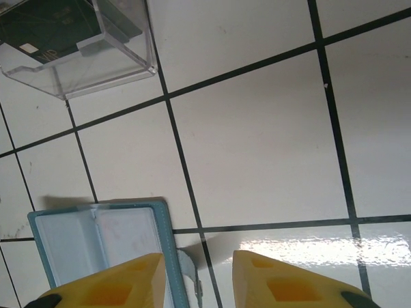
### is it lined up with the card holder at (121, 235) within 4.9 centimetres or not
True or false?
False

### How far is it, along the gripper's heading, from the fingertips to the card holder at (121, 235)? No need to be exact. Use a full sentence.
Along the tool axis, the card holder at (121, 235) sits beyond the tool tip by 11 centimetres.

